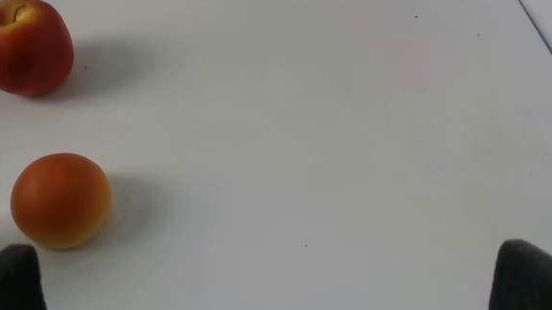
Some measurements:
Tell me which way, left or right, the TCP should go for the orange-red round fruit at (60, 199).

Left

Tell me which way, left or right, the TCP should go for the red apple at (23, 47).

Left

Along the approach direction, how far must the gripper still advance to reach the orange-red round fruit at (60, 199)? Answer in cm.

24.0 centimetres

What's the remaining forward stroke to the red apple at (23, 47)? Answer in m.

0.366 metres

